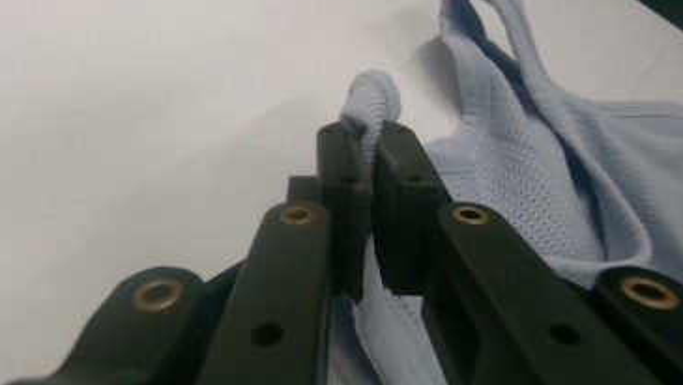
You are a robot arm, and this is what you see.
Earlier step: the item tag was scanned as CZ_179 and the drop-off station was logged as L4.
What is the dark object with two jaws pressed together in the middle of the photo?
It is a robot gripper.

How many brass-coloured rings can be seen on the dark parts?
four

What is the distance between the spot at pixel (451,363) and the spot at pixel (298,126), measured point to point, in centimeters? Round it.
12 centimetres

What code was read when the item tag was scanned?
The item tag was scanned as CZ_179.

Camera distance of the spot at pixel (438,296), in centimeters? Round it.
8 centimetres

please estimate depth for the spot at pixel (148,238)
Report lengths in centimeters. Round it.
13 centimetres

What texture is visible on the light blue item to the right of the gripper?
mesh with small holes

